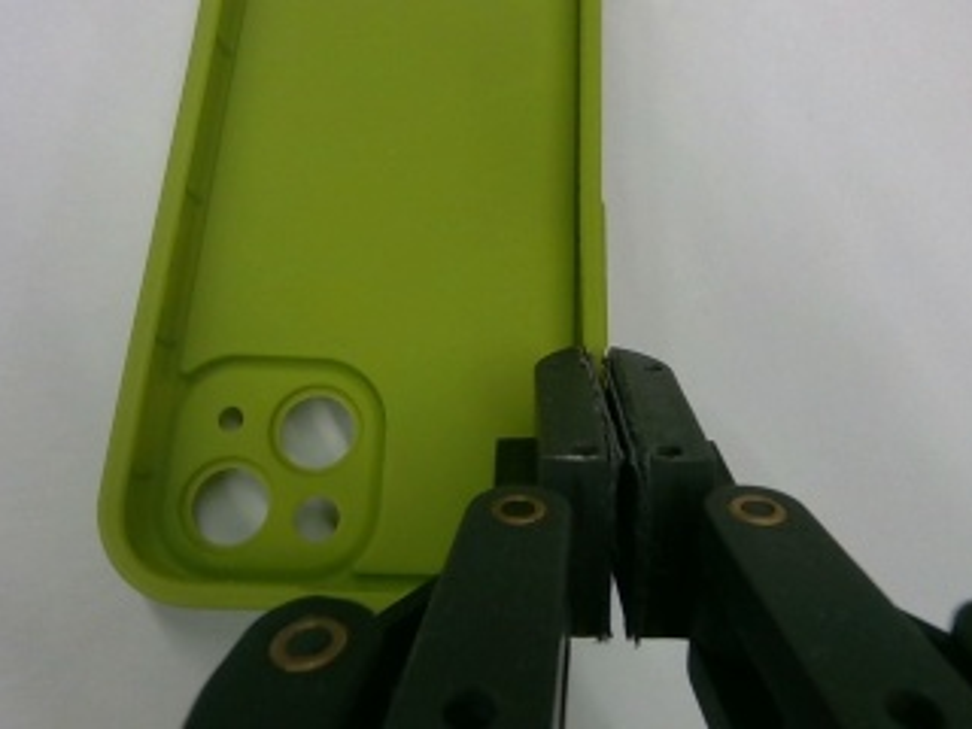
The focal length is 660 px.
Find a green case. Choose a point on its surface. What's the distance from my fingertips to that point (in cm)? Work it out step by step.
Where the fingertips would meet: at (591, 401), depth ≈ 11.2 cm
Green case: at (372, 274), depth ≈ 11.2 cm
Forward = object depth - fingertip depth = 11.2 - 11.2 = 0.0 cm
Right of the fingertips ≈ -3.7 cm
Down from the fingertips ≈ -2.1 cm
Distance = √(forward² + right² + down²) = √(0.0² + (-3.7)² + (-2.1)²) = 4.3 cm
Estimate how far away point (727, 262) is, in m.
0.153
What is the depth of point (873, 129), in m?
0.175
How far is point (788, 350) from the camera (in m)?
0.152
